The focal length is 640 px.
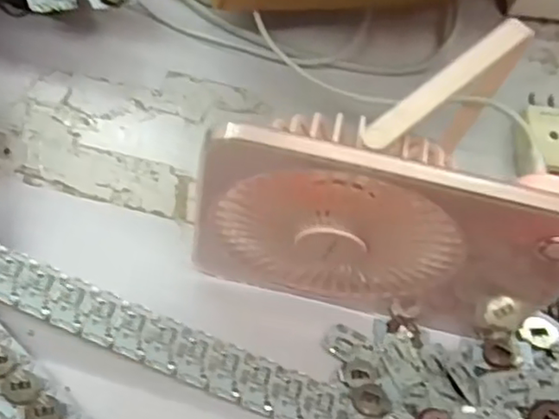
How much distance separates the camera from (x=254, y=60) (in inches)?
17.95

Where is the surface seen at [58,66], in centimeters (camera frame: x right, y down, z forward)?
(-15.0, -9.6, 42.3)

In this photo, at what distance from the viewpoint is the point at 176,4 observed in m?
0.456

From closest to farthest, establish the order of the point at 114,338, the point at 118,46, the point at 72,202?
the point at 114,338 < the point at 72,202 < the point at 118,46

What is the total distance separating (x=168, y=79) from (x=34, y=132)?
9.6cm

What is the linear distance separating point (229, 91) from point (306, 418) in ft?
0.736

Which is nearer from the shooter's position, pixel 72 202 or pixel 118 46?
pixel 72 202

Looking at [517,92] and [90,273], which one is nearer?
[90,273]

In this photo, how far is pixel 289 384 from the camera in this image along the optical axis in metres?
0.337

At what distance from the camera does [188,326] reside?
341mm

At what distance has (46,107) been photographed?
0.404m

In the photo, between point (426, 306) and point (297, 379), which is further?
point (426, 306)

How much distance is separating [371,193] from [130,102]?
0.187 metres

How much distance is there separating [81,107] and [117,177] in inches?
2.31

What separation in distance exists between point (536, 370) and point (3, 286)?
0.936 feet

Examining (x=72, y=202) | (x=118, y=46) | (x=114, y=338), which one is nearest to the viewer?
(x=114, y=338)

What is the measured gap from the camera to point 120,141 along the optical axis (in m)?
0.402

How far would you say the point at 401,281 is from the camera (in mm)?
334

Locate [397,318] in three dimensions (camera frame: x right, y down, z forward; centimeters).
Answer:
(6.6, 6.2, 36.7)

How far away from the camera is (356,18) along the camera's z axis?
47.8cm

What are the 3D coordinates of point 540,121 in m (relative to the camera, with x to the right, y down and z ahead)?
(0.165, -0.055, 0.436)

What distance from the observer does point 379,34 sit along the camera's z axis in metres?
0.480

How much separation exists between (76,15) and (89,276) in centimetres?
20.1
